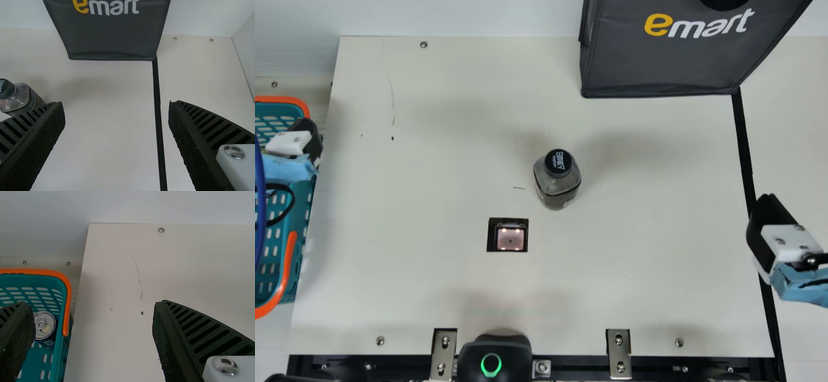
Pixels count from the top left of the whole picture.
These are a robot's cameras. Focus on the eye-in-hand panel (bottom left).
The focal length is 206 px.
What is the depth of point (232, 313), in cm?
37.0
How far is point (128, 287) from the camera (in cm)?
40.8
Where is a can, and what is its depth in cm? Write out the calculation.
Pixel: (44, 324)
Edges: (44, 311), (44, 346)
Size in pixels = 346 - 311 = 35 px
Real size ~ 6.7 cm
Depth = focal length * real size / size in pixels = 206 * 6.7 / 35 = 39.4 cm
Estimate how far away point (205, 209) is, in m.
0.429
